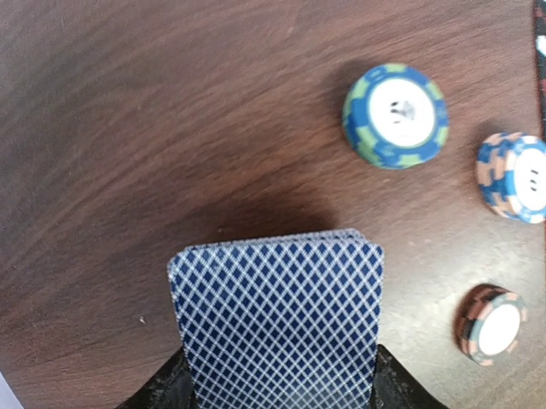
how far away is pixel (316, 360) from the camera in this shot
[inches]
Estimated at 3.0 inches.

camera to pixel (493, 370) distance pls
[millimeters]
Estimated at 117 millimeters.

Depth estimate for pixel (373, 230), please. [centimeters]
It's about 11.1 centimeters away.

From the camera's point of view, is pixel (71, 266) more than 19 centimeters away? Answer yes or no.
No.

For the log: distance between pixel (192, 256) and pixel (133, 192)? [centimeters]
Straight line: 5.5 centimeters.

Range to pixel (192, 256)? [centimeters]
Around 7.4 centimeters.

